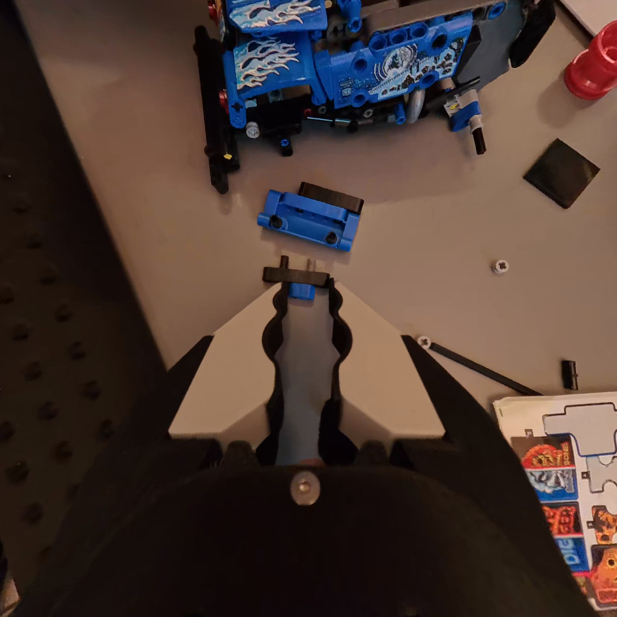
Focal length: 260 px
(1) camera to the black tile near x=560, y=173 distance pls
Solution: Roughly 0.158 m.
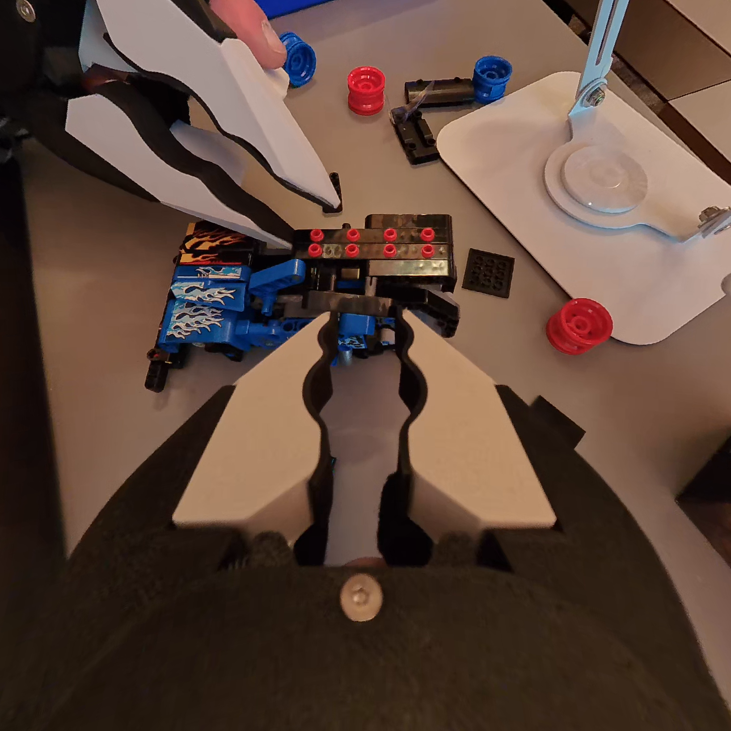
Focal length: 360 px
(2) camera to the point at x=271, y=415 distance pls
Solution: Roughly 0.085 m.
